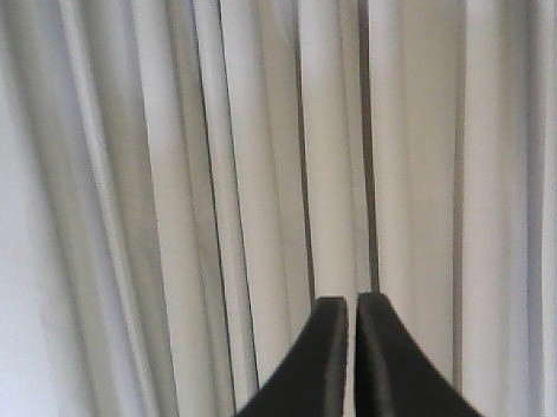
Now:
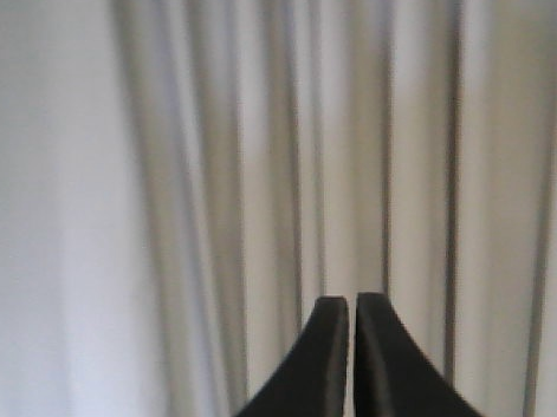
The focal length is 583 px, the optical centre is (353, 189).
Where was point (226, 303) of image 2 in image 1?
[149, 309]
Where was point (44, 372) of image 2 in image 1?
out of view
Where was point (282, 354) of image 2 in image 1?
[212, 356]
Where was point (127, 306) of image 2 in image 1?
[39, 324]
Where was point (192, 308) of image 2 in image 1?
[112, 319]
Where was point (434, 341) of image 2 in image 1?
hidden
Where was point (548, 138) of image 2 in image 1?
[459, 117]
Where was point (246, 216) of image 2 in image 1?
[162, 218]
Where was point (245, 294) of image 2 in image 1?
[168, 299]
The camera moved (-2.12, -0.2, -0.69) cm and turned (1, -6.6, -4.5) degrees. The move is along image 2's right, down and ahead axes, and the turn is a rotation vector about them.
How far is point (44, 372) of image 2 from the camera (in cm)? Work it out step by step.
Same point in image 1: out of view, so can't triangulate
Depth by eye: about 90.0 cm
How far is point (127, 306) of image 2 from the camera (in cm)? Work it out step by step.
Same point in image 1: (39, 324)
Lens distortion: small
With the camera's turn undone = (39, 324) rotated by (-1, 6.6, 4.5) degrees = (111, 306)
Disparity in x = 111 - 127 = -16 px
Pixels from centre = 111 - 353 = -242 px
Depth = (focal length * move right - pixels from centre * move ahead) / disparity = (583 * (-2.12) - (-242) * (-0.69)) / (-16) = (-1235.96 - 166.98) / (-16) = -1402.94 / (-16) = 87.7 cm
